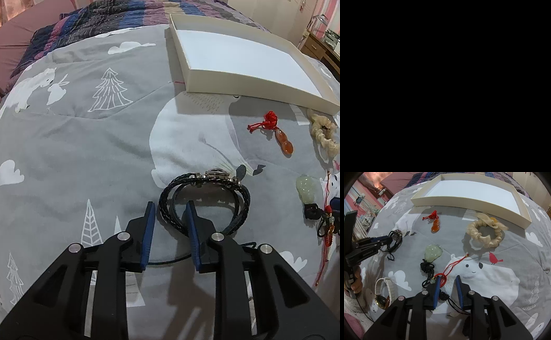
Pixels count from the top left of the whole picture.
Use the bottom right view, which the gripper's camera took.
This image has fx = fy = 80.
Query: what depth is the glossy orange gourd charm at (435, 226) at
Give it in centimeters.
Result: 15.6
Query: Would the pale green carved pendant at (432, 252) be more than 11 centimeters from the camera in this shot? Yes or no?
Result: Yes
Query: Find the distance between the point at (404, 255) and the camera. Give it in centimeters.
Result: 15.7
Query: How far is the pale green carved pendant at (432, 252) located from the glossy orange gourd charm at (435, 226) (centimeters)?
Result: 5.7
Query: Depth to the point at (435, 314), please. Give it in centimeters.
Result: 11.3
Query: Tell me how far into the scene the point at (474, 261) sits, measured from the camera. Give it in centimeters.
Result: 12.7
